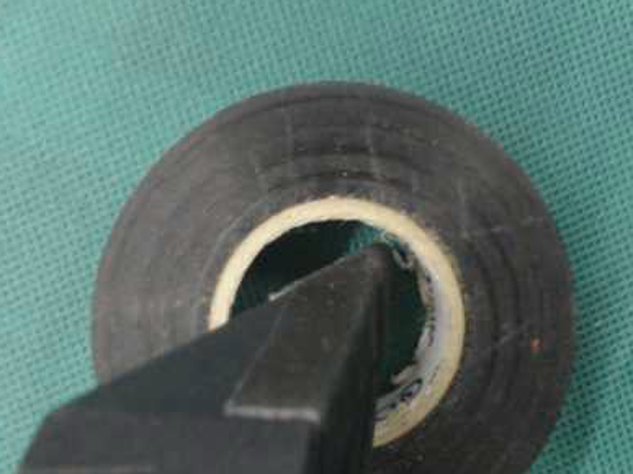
the spot at pixel (426, 105) camera distance: 15 centimetres.
distance from the spot at pixel (426, 105) to the spot at pixel (4, 417): 8 centimetres.
the spot at pixel (336, 324)/the spot at pixel (399, 373) farther from lens: The spot at pixel (399, 373).
depth of the spot at pixel (427, 337): 16 centimetres.
viewer distance to the spot at pixel (133, 303): 15 centimetres.
sensor-to-spot at pixel (4, 417) distance: 17 centimetres.
